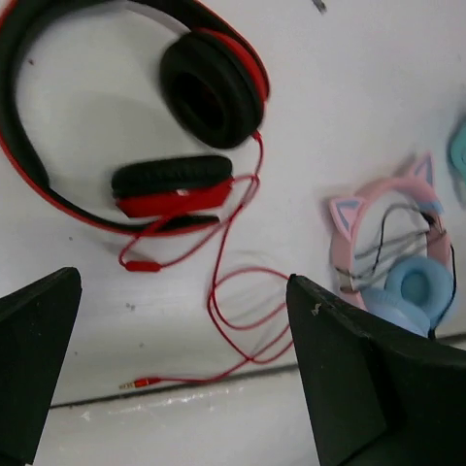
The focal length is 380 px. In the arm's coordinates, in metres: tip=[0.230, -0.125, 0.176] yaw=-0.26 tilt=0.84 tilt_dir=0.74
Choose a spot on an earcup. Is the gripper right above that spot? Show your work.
Earcup: pixel (204, 78)
Where the gripper would land: (89, 225)
Gap right in the image ≈ 0.070 m
Gap up in the image ≈ 0.098 m
Image right, in the arm's axes = (cos(yaw), sin(yaw)) = (cos(-0.26), sin(-0.26)) = (0.966, -0.257)
Image up, in the arm's axes = (-sin(yaw), cos(yaw)) = (0.257, 0.966)
Move = gap right · image right + gap up · image up = 0.070 · (0.966, -0.257) + 0.098 · (0.257, 0.966) = (0.093, 0.077) m
New position = tip + move = (0.230, -0.125) + (0.093, 0.077) = (0.323, -0.048) m
Distance to move = √(0.093² + 0.077²) = 0.121 m
Lined up (within 0.02 m)? 0.121 ≥ 0.02, so no
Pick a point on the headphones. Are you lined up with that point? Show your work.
Headphones: pixel (416, 300)
Where the gripper would land: (89, 225)
Gap right in the image ≈ 0.390 m
Gap up in the image ≈ -0.126 m
Image right, in the arm's axes = (cos(yaw), sin(yaw)) = (cos(-0.26), sin(-0.26)) = (0.966, -0.257)
Image up, in the arm's axes = (-sin(yaw), cos(yaw)) = (0.257, 0.966)
Move = gap right · image right + gap up · image up = 0.390 · (0.966, -0.257) + (-0.126) · (0.257, 0.966) = (0.344, -0.222) m
New position = tip + move = (0.230, -0.125) + (0.344, -0.222) = (0.574, -0.347) m
Distance to move = √(0.344² + (-0.222)²) = 0.409 m
Lined up (within 0.02 m)? 0.409 ≥ 0.02, so no
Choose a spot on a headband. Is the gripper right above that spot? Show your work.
Headband: pixel (349, 211)
Where the gripper would land: (89, 225)
Gap right in the image ≈ 0.280 m
Gap up in the image ≈ -0.009 m (measured parallel to the ground, though from here the point appears above the landing spot)
Image right, in the arm's axes = (cos(yaw), sin(yaw)) = (cos(-0.26), sin(-0.26)) = (0.966, -0.257)
Image up, in the arm's axes = (-sin(yaw), cos(yaw)) = (0.257, 0.966)
Move = gap right · image right + gap up · image up = 0.280 · (0.966, -0.257) + (-0.009) · (0.257, 0.966) = (0.268, -0.081) m
New position = tip + move = (0.230, -0.125) + (0.268, -0.081) = (0.498, -0.206) m
Distance to move = √(0.268² + (-0.081)²) = 0.280 m
Lined up (within 0.02 m)? 0.280 ≥ 0.02, so no
